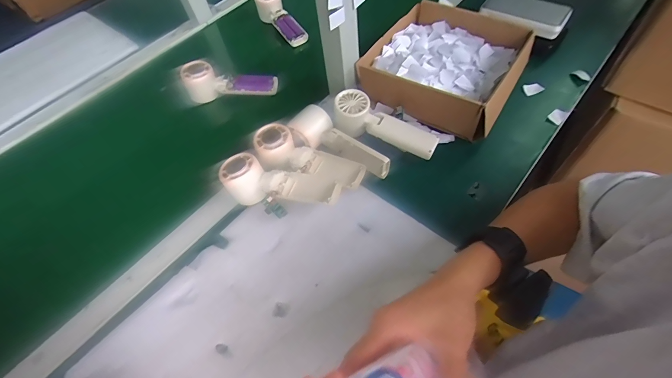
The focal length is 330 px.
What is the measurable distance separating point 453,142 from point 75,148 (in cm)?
73.3

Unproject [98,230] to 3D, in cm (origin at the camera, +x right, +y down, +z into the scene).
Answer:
(-52.6, 9.2, 73.8)

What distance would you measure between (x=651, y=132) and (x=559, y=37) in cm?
27.0

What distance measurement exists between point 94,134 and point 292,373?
0.645 meters

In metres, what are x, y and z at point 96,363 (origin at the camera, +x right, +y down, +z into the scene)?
(-0.269, 0.196, 0.374)

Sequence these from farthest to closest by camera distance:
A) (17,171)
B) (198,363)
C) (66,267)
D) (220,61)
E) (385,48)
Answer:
(220,61)
(66,267)
(17,171)
(385,48)
(198,363)

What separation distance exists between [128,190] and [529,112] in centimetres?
82.8

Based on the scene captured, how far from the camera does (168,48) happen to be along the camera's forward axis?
69.5cm

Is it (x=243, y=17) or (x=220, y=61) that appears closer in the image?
(x=243, y=17)

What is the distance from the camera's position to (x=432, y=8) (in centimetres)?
58.4

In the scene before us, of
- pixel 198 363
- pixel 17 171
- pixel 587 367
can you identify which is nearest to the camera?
pixel 587 367

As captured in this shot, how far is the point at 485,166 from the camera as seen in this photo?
0.484m

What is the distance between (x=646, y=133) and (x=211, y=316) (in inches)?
32.50

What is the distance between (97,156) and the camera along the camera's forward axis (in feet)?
2.331

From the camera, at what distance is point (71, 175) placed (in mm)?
690

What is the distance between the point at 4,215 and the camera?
62.8cm

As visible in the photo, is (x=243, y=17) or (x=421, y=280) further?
(x=243, y=17)

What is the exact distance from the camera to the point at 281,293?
401 mm

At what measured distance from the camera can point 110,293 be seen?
435mm

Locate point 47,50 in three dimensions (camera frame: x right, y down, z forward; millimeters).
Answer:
(-633, -303, 729)

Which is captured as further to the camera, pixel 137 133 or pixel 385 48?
pixel 137 133

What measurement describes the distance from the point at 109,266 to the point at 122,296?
408mm

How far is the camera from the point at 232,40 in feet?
2.585
